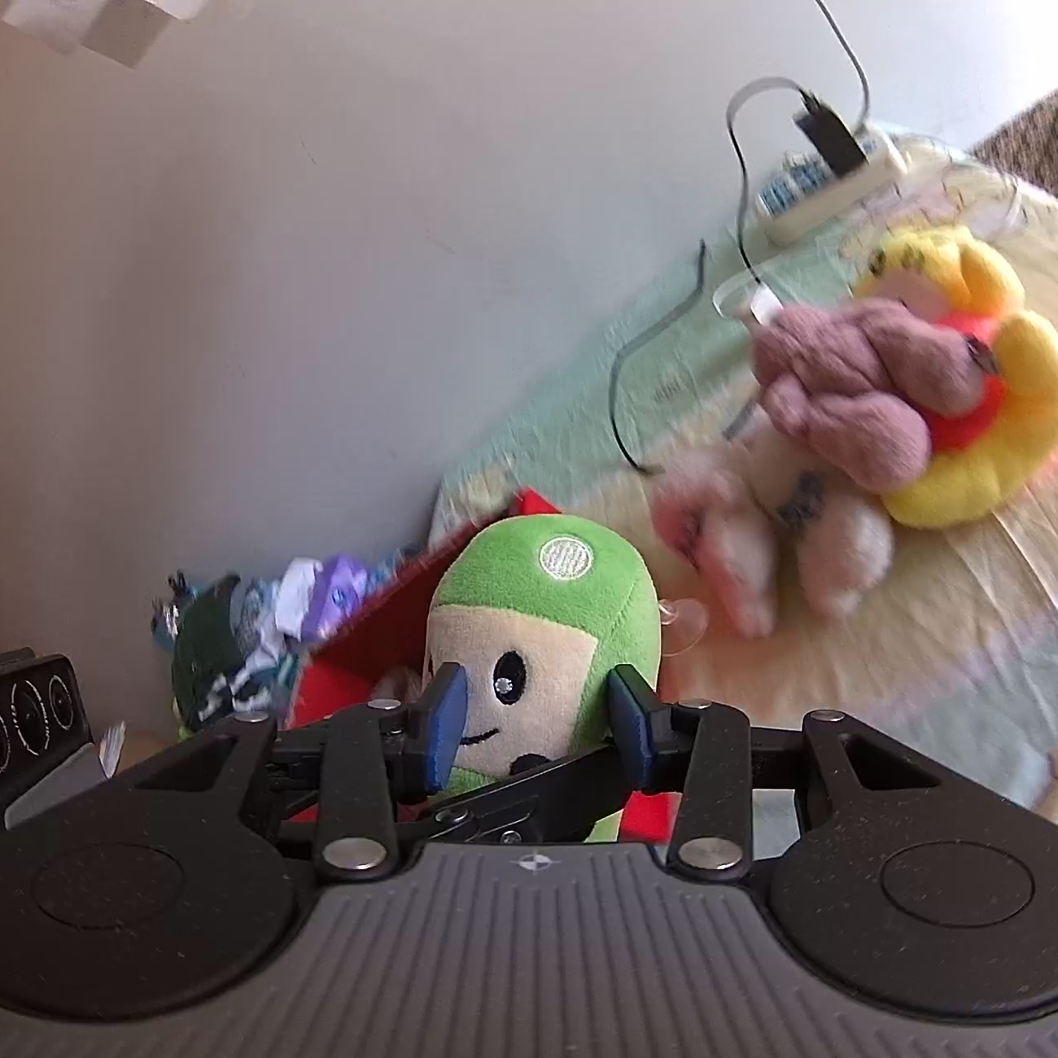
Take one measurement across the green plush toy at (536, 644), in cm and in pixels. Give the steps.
Physical size ≈ 6.3 cm
Edge pixels: (424, 667), (660, 620)
Apparent size = √((660 - 424)² + (667 - 620)²) = 241 px
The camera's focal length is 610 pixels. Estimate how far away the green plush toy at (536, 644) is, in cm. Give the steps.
Distance = focal length · physical size / apparent size = 610 · 6.3 / 241 = 15.9 cm
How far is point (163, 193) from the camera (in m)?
0.584
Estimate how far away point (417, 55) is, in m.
0.509
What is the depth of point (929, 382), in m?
0.220
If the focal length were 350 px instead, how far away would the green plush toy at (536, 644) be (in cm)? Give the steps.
Distance = focal length · physical size / apparent size = 350 · 6.3 / 241 = 9.1 cm
